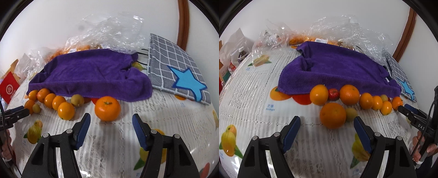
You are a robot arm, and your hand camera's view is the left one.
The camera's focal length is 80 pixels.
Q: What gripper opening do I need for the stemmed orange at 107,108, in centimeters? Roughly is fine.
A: 4 cm.
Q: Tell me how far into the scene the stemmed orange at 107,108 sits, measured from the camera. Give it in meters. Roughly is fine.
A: 0.12 m.
